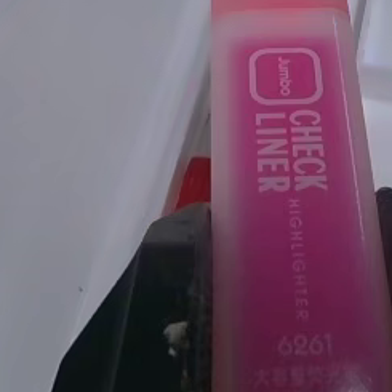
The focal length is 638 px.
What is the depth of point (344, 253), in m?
0.088
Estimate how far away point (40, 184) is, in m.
0.148
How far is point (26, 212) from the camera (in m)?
0.145
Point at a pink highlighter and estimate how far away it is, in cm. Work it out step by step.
Position in the image: (299, 215)
Edges: (211, 198), (374, 196)
Apparent span = √((374 - 211)² + (198 - 196)²) = 163 px
Real span ≈ 2.4 cm
Depth = focal length × real span / apparent span = 638 × 2.4 / 163 = 9.4 cm
